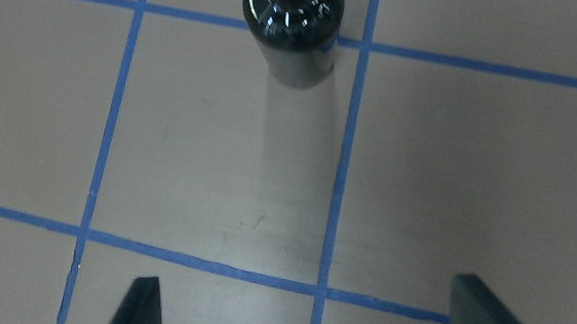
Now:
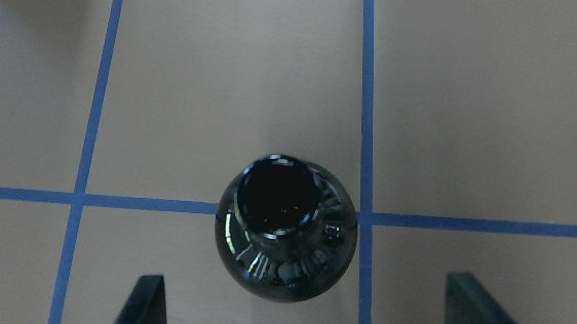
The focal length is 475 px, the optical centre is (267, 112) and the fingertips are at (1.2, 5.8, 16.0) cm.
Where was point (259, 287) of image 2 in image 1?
[272, 40]
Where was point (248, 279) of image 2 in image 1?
[267, 35]
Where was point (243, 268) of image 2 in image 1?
[263, 27]
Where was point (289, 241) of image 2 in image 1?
out of view
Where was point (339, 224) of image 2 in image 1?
[329, 6]
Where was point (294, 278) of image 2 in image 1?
[294, 34]
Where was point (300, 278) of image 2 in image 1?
[298, 34]
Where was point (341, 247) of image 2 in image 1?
[327, 22]
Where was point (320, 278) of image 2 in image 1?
[310, 36]
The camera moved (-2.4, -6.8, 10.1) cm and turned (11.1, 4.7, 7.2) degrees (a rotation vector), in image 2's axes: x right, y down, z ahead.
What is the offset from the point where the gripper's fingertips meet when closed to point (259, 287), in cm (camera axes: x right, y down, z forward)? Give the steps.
Match in image 1: (272, 40)
Lens distortion: small
With the camera's turn undone = (272, 40) rotated by (-11.1, -4.7, -7.2) degrees = (230, 135)
Parallax in y = 135 - 287 = -152 px
Pixels from centre = 135 - 112 = 23 px
Depth = (focal length * move down - pixels from centre * move ahead) / parallax = (475 * (-6.8) - 23 * 10.1) / (-152) = (-3230 - 232.3) / (-152) = -3462.3 / (-152) = 22.8 cm
Right of the camera = (x - centre x) * depth / focal length = (259 - 267) * 22.8 / 475 = -0.4 cm
Down from the camera = (y - centre y) * depth / focal length = (287 - 112) * 22.8 / 475 = 8.4 cm
Offset = (right, down, depth) - fingertips = (-0.4, 8.4, 22.8) - (1.2, 5.8, 16.0) = (-1.6, 2.6, 6.8) cm
Would the fingertips close on that exact spot? no
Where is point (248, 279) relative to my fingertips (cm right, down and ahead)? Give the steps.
Match in image 1: (267, 35)
Lens distortion: small
With the camera's turn undone = (267, 35) rotated by (-11.1, -4.7, -7.2) degrees = (224, 130)
Parallax in y = 130 - 279 = -149 px
Pixels from centre = 130 - 112 = 18 px
Depth = (focal length * move down - pixels from centre * move ahead) / parallax = (475 * (-6.8) - 18 * 10.1) / (-149) = (-3230 - 181.8) / (-149) = -3411.8 / (-149) = 22.9 cm
Right of the camera = (x - centre x) * depth / focal length = (248 - 267) * 22.9 / 475 = -0.9 cm
Down from the camera = (y - centre y) * depth / focal length = (279 - 112) * 22.9 / 475 = 8.1 cm
Offset = (right, down, depth) - fingertips = (-0.9, 8.1, 22.9) - (1.2, 5.8, 16.0) = (-2.1, 2.3, 6.9) cm
Would the fingertips close on that exact spot? no
